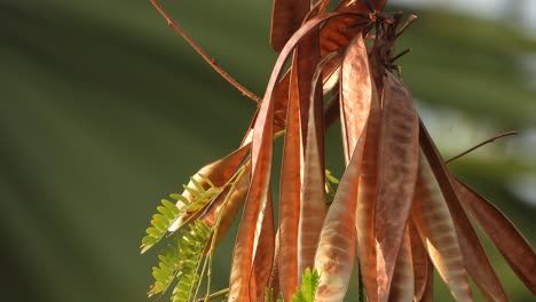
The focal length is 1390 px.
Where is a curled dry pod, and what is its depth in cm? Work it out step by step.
Location: (354, 94)
Edge pixels: (347, 163), (359, 34)
Apparent size = sqrt((359 - 347)^2 + (163 - 34)^2) = 130 px
Physical size ≈ 7.1 cm
Depth = focal length * physical size / apparent size = 1390 * 7.1 / 130 = 75.9 cm
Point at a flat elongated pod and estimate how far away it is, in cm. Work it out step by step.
Location: (312, 183)
Edge pixels: (300, 281), (321, 66)
Apparent size = sqrt((321 - 300)^2 + (281 - 66)^2) = 216 px
Physical size ≈ 11.6 cm
Depth = focal length * physical size / apparent size = 1390 * 11.6 / 216 = 74.6 cm
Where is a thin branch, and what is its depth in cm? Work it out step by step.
Location: (481, 144)
Edge pixels: (444, 161), (517, 132)
Apparent size = sqrt((517 - 444)^2 + (161 - 132)^2) = 79 px
Physical size ≈ 4.8 cm
Depth = focal length * physical size / apparent size = 1390 * 4.8 / 79 = 84.5 cm
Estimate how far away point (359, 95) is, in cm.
76.2
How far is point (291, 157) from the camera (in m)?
0.775
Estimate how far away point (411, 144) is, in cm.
74.6
